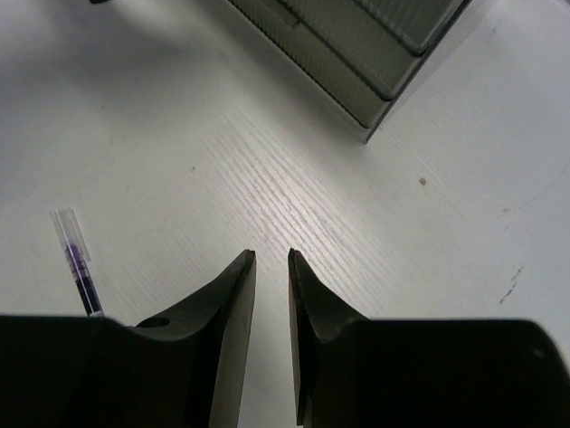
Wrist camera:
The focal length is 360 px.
Of the spot at <391, 76> and the spot at <295, 191>, the shallower in depth is the spot at <391, 76>.
The picture puts the spot at <481, 275> at a depth of 11.0 in.
In this image, the spot at <406, 295> is behind the spot at <307, 274> by roughly 6.3 in.
The depth of the spot at <304, 37> is 10.3 in.
From the lens, the spot at <83, 198> is about 10.9 in away.
A straight line from the spot at <481, 275> to the spot at <406, 295> would be 2.5 in long.
The actual distance between the spot at <83, 198> and the spot at <295, 191> is close to 6.5 in.
Between the spot at <307, 274> and the spot at <304, 37>, the distance is 8.3 in.
